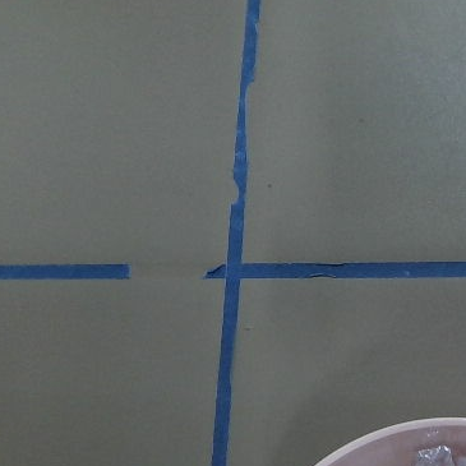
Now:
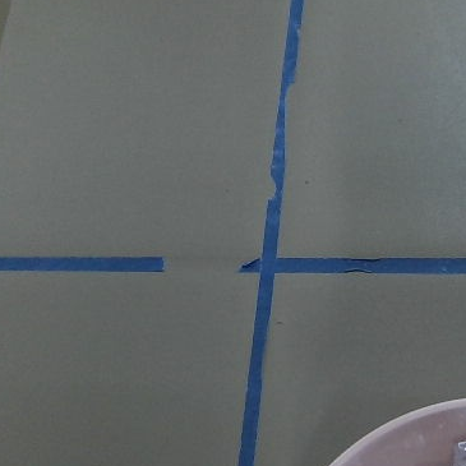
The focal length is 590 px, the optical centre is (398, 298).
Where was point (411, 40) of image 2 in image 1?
[372, 35]
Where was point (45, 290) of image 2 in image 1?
[11, 299]
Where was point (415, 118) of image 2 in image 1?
[377, 118]
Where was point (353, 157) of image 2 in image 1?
[315, 159]
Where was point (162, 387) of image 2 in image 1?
[133, 394]
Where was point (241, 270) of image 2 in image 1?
[207, 276]
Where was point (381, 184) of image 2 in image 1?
[343, 187]
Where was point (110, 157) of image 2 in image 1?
[69, 161]
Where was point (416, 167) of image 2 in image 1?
[379, 170]
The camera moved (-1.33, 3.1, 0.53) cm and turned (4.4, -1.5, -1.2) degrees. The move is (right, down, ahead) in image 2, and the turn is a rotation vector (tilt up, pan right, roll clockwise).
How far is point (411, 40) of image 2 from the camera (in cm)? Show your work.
In image 1: (372, 35)
Lens distortion: small
With the camera's turn undone = (372, 35) rotated by (-4.4, 1.5, 1.2) degrees = (393, 87)
Disparity in y = 87 - 40 = 47 px
Pixels from centre = 87 - 298 = -211 px
Depth = (focal length * move down - pixels from centre * move ahead) / disparity = (590 * 3.1 - (-211) * 0.53) / 47 = (1829 - (-111.83)) / 47 = 1940.83 / 47 = 41.3 cm
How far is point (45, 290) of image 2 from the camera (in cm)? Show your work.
In image 1: (11, 299)
Lens distortion: small
With the camera's turn undone = (11, 299) rotated by (-4.4, 1.5, 1.2) degrees = (31, 336)
Disparity in y = 336 - 290 = 46 px
Pixels from centre = 336 - 298 = 38 px
Depth = (focal length * move down - pixels from centre * move ahead) / disparity = (590 * 3.1 - 38 * 0.53) / 46 = (1829 - 20.14) / 46 = 1808.86 / 46 = 39.3 cm
